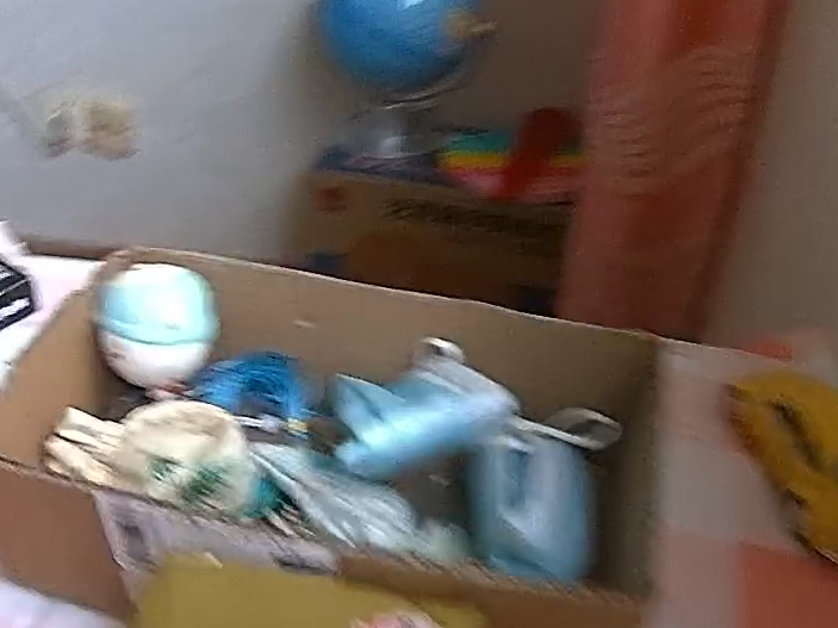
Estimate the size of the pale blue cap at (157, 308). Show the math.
Actual span ~ 5.0 cm
Edges: (157, 263), (157, 391)
Span in the image = 391 - 263 = 128 px
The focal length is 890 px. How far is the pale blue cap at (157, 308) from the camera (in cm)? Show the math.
Distance from the camera = focal length * actual span / span in the image = 890 * 5.0 / 128 = 34.8 cm
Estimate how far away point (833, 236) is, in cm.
52.6
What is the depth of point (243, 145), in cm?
126.3
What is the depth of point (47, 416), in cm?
30.8
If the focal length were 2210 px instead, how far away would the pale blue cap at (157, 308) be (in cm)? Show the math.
Distance from the camera = focal length * actual span / span in the image = 2210 * 5.0 / 128 = 86.3 cm
